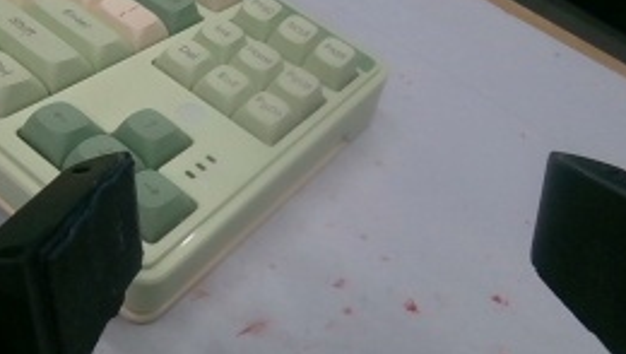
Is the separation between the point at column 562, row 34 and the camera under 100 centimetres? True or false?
True
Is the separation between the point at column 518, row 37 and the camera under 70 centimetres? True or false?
True
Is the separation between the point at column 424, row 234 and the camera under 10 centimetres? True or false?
False
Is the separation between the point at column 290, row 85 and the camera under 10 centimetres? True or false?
False
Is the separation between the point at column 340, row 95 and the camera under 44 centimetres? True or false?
True
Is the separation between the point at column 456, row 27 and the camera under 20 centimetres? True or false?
False
